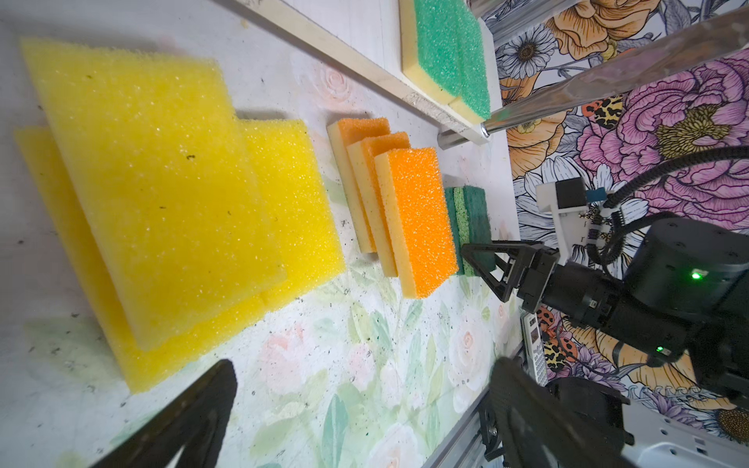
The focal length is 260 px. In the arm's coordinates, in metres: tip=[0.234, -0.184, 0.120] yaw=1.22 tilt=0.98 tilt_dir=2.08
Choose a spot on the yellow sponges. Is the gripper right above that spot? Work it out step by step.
Yellow sponges: pixel (162, 194)
Where the gripper would land: (243, 337)
Gap right in the picture: about -0.057 m
Gap up in the picture: about 0.068 m
Picture right, in the arm's axes = (cos(yaw), sin(yaw)) = (cos(1.22), sin(1.22)) = (0.344, 0.939)
Picture up, in the arm's axes = (-sin(yaw), cos(yaw)) = (-0.939, 0.344)
Move = gap right * picture right + gap up * picture up = -0.057 * (0.344, 0.939) + 0.068 * (-0.939, 0.344) = (-0.083, -0.030) m
New position = tip + move = (0.234, -0.184) + (-0.083, -0.030) = (0.151, -0.214) m
Distance to move = sqrt((-0.083)^2 + (-0.030)^2) = 0.088 m
Lined up (within 0.02 m)? 0.088 >= 0.02, so no
